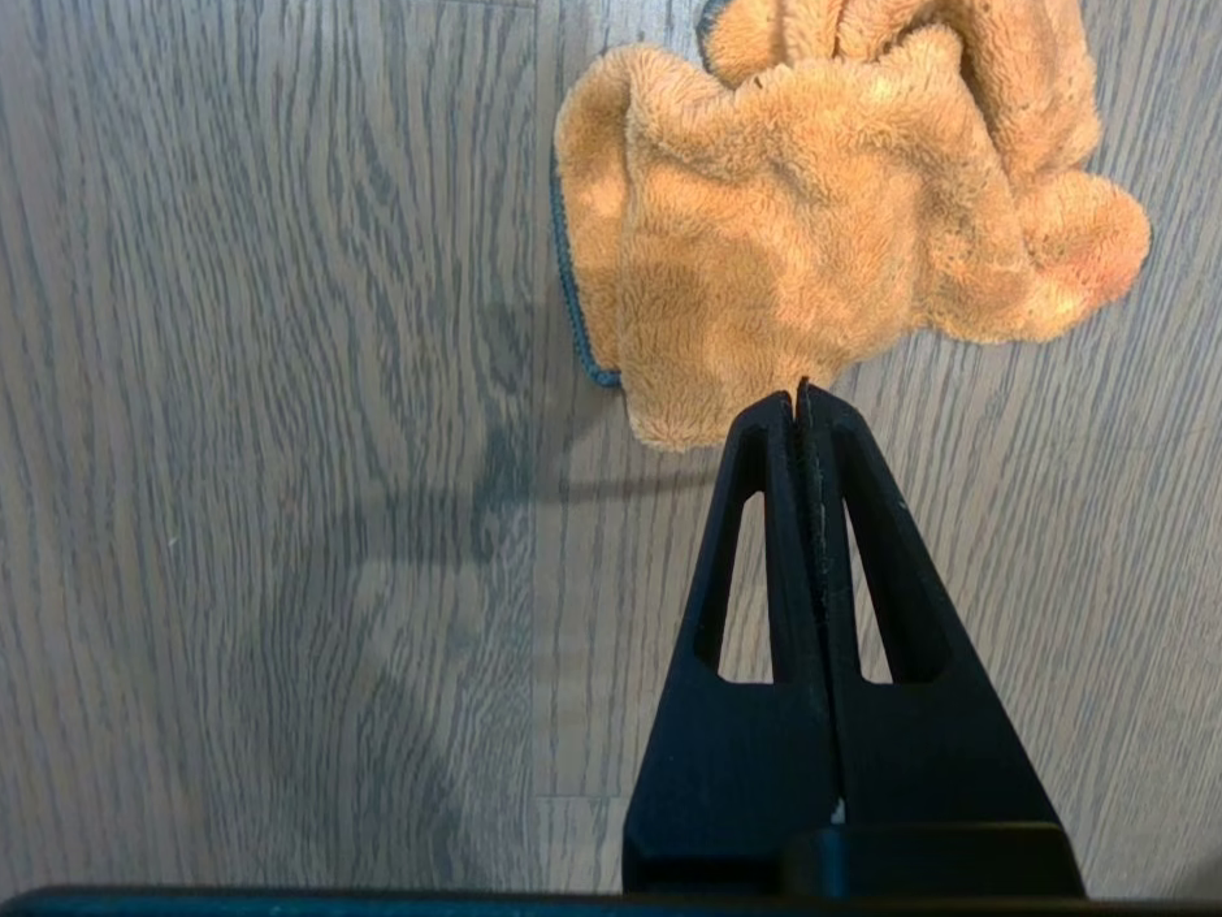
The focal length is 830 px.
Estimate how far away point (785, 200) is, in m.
0.23
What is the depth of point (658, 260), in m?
0.25
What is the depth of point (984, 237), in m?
0.25
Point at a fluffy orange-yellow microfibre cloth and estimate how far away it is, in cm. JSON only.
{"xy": [832, 197], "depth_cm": 22.9}
